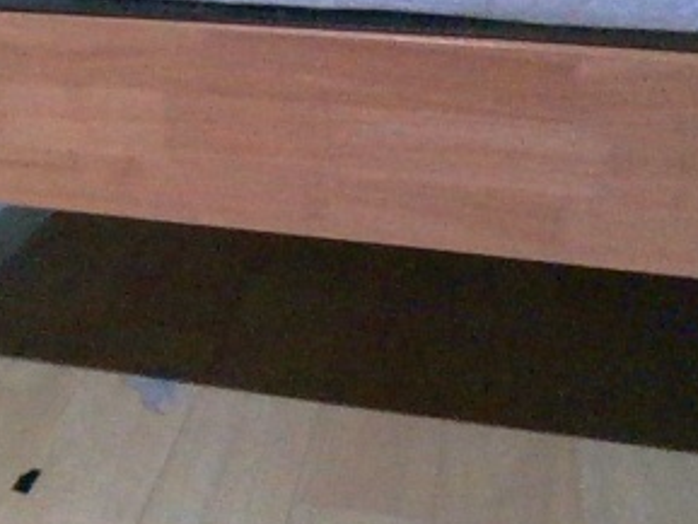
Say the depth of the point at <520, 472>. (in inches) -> Approximately 37 inches.
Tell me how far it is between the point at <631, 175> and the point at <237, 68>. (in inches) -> approx 12 inches
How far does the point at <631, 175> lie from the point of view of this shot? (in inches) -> I'd say 29 inches.
